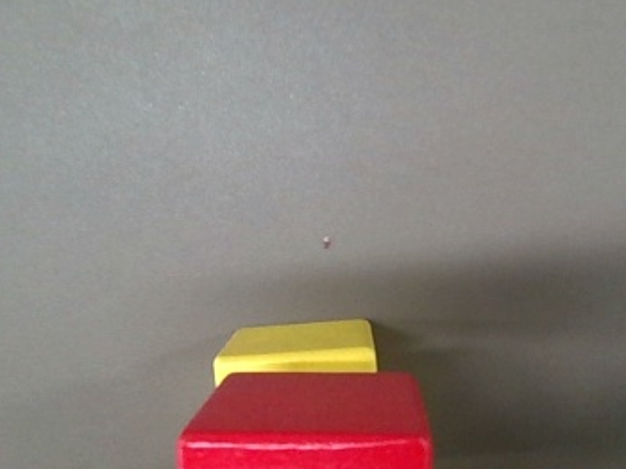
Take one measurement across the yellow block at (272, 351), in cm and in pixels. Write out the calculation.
Actual size ≈ 5.1 cm
Opposite edges: (215, 357), (375, 343)
Apparent size = √((375 − 215)² + (357 − 343)²) = 161 px
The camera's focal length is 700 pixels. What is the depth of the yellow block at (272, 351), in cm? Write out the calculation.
Depth = focal length × actual size ÷ apparent size = 700 × 5.1 ÷ 161 = 22.2 cm
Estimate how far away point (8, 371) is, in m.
0.263
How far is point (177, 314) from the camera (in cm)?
26.1
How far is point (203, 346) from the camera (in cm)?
26.3
